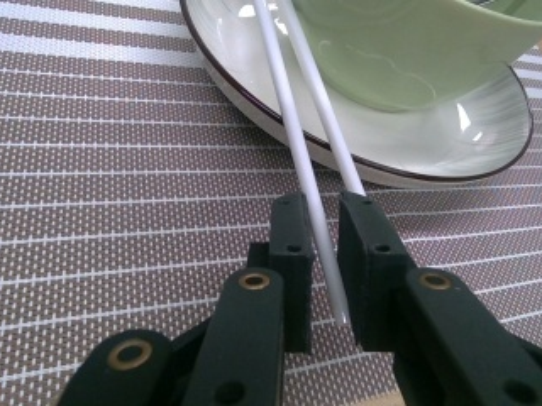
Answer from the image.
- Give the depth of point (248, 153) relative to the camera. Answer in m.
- Its depth is about 0.155 m.
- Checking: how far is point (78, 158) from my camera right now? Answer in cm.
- 13.3 cm, roughly.
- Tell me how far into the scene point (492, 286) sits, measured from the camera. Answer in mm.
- 150 mm or so.
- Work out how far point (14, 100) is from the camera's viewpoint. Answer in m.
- The depth is 0.140 m.
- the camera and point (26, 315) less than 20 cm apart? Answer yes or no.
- Yes.
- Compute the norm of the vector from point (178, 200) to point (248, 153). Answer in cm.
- Roughly 3.8 cm in a straight line.
